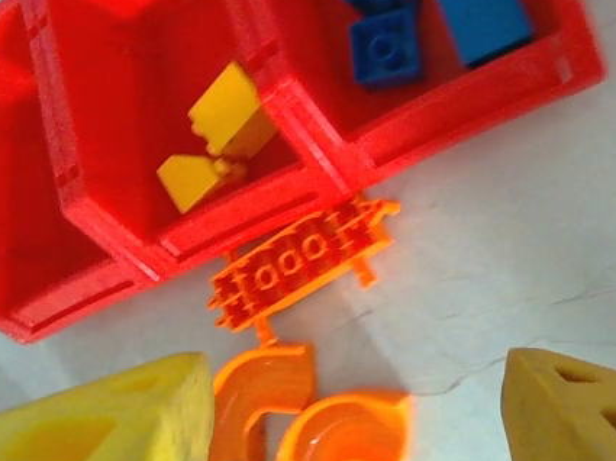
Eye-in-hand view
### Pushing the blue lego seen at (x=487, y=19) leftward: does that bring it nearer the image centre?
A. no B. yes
B

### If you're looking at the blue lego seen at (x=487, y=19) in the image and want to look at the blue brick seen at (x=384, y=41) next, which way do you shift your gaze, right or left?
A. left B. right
A

